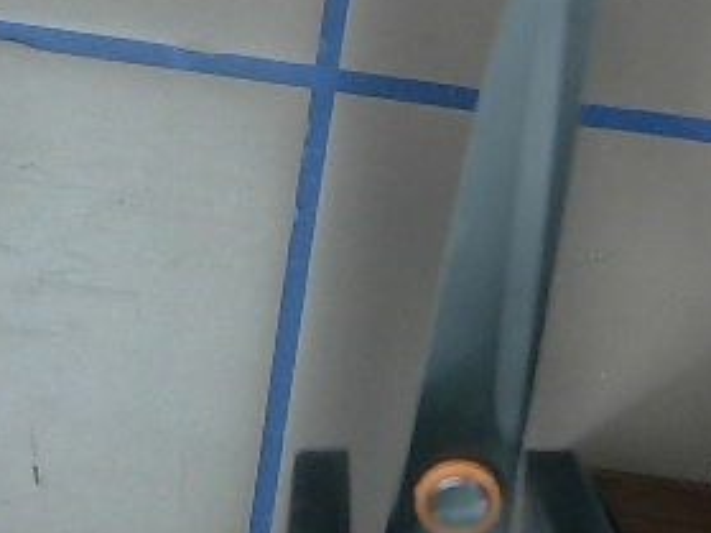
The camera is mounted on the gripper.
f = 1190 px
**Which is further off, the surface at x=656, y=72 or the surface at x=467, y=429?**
It's the surface at x=656, y=72.

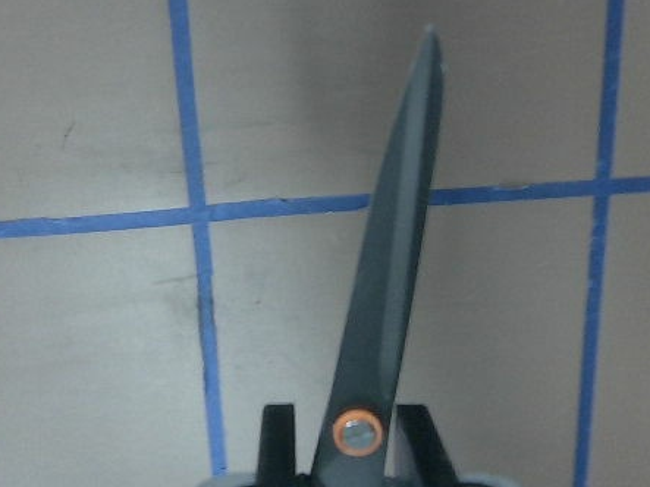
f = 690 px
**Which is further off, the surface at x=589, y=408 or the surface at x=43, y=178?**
It's the surface at x=589, y=408.

